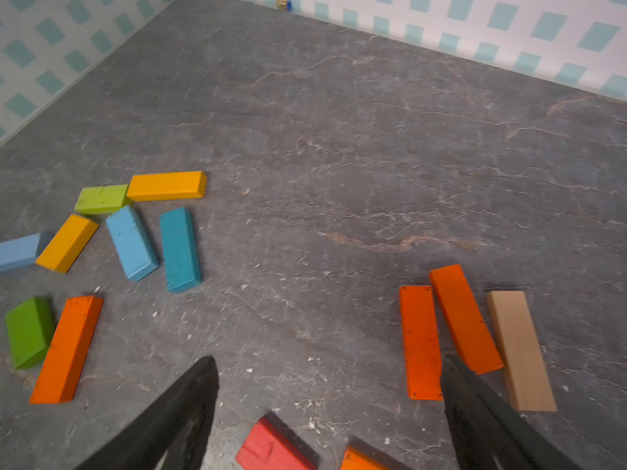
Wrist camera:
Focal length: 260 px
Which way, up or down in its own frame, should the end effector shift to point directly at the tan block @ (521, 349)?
down
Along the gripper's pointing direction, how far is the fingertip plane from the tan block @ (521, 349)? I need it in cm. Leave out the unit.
10.0
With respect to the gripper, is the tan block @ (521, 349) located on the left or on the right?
right
